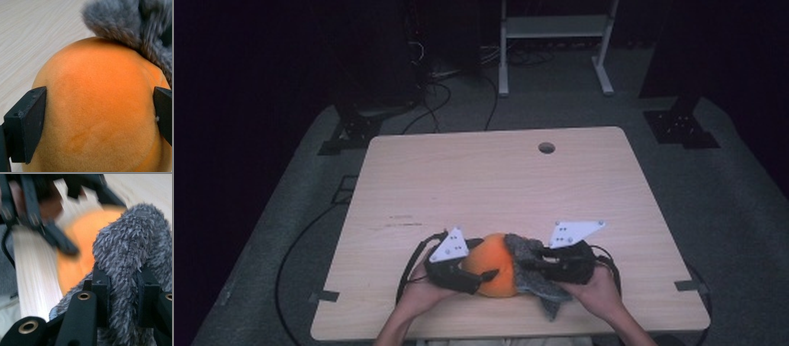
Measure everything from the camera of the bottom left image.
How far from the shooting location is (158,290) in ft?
0.213

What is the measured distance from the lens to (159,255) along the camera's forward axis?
0.082 meters

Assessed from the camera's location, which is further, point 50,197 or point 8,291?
point 8,291

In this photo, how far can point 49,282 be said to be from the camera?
23.7cm

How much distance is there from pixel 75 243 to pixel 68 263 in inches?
0.84

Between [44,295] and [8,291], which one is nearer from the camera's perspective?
[44,295]

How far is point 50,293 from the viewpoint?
224 millimetres

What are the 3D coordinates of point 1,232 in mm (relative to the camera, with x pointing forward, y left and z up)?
(1542, 780, 258)

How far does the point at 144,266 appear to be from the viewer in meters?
0.079

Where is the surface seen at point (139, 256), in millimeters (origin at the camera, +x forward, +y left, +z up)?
(75, -27, 2)

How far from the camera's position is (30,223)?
0.143 metres

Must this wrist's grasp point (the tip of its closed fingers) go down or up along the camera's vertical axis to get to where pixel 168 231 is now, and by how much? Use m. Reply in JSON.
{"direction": "up", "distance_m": 0.023}

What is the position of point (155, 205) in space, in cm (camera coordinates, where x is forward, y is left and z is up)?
(32.1, -15.1, 11.7)

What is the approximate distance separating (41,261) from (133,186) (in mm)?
299

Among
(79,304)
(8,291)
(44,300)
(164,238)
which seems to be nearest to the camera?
(79,304)

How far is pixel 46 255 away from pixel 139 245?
221mm

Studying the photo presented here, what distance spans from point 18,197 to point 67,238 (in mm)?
65

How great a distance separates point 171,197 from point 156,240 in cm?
32.2

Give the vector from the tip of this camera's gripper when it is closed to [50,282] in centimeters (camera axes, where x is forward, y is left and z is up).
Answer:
(12.6, 7.3, -2.7)

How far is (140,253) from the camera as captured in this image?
75 mm

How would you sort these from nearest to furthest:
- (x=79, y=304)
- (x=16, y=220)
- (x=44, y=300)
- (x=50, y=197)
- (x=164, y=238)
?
1. (x=79, y=304)
2. (x=164, y=238)
3. (x=16, y=220)
4. (x=50, y=197)
5. (x=44, y=300)

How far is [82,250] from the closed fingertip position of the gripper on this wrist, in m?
0.039

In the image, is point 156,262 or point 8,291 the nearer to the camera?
point 156,262

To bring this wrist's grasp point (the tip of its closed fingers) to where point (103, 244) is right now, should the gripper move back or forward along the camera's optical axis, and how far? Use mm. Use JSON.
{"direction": "back", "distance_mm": 28}

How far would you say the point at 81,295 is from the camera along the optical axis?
69 mm

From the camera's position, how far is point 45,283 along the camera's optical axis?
23.6 centimetres

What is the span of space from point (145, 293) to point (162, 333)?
0.64 inches
